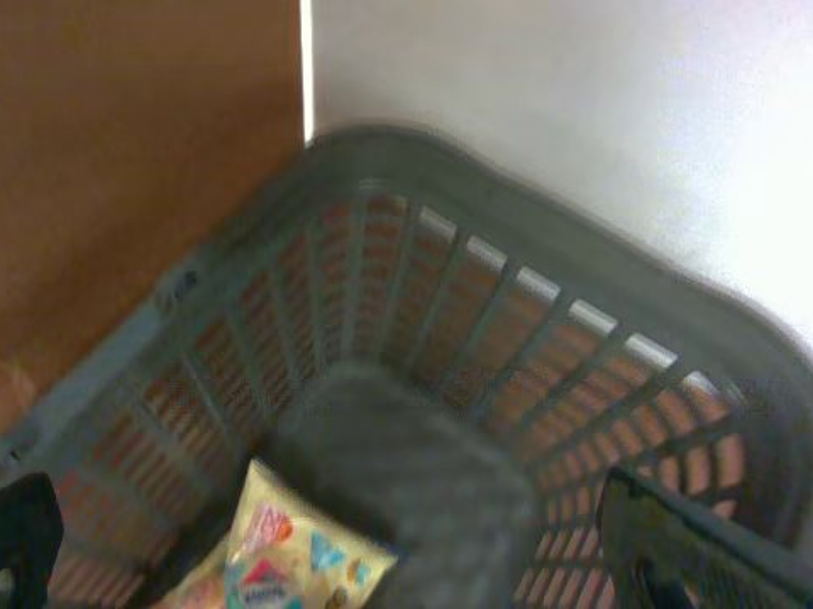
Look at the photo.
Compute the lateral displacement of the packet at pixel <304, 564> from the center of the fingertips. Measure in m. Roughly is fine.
left 0.02 metres

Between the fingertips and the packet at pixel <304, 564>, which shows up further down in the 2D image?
the packet at pixel <304, 564>

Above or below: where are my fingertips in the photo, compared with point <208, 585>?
above

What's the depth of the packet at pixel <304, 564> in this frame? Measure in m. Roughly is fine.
about 0.41 metres

